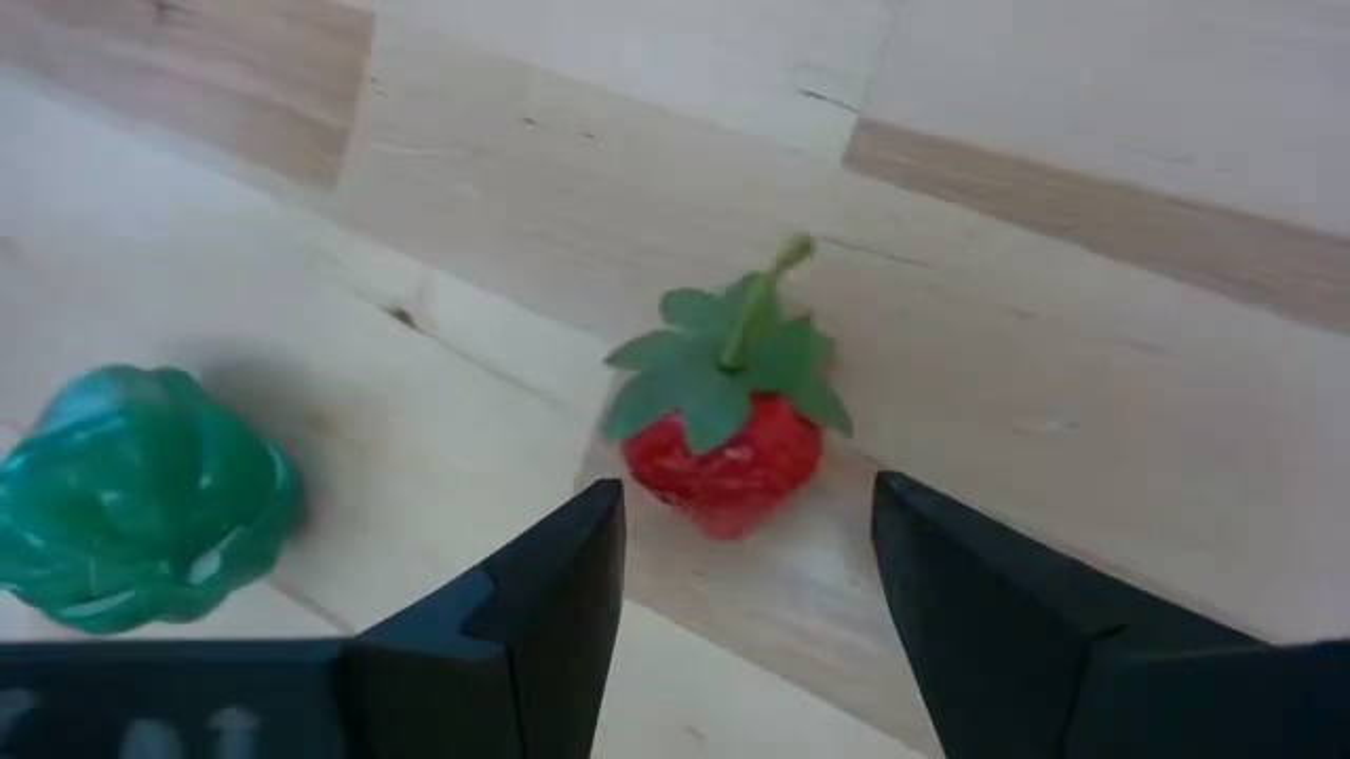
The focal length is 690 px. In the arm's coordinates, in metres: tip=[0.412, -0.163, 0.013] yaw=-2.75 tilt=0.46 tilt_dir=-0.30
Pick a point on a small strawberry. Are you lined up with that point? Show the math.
Small strawberry: pixel (726, 431)
Where the gripper would land: (745, 506)
Offset right in the image ~ -0.001 m
Offset up in the image ~ 0.013 m
Image right, in the arm's axes = (cos(yaw), sin(yaw)) = (cos(-2.75), sin(-2.75)) = (-0.924, -0.382)
Image up, in the arm's axes = (-sin(yaw), cos(yaw)) = (0.382, -0.924)
Move = offset right * image right + offset up * image up = -0.001 * (-0.924, -0.382) + 0.013 * (0.382, -0.924) = (0.006, -0.012) m
New position = tip + move = (0.412, -0.163) + (0.006, -0.012) = (0.418, -0.175) m
Distance to move = sqrt(0.006**2 + (-0.012)**2) = 0.013 m
Lined up (within 0.02 m)? 0.013 < 0.02, so yes
